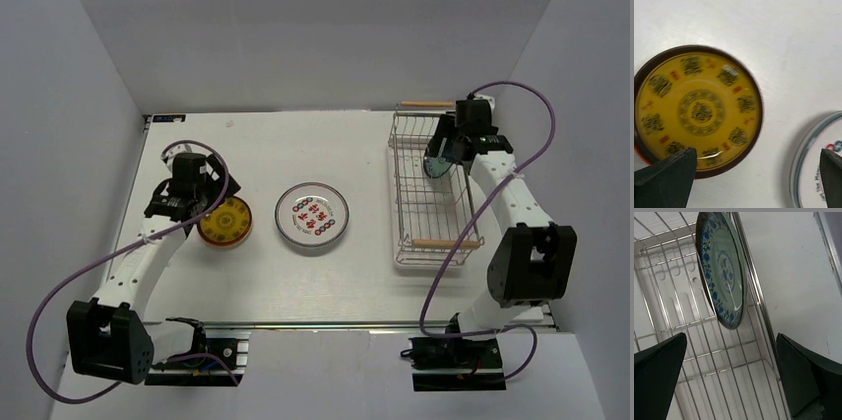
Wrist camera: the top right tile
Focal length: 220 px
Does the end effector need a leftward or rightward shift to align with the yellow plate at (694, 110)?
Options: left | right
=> left
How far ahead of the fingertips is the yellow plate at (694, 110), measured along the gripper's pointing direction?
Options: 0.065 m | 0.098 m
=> 0.098 m
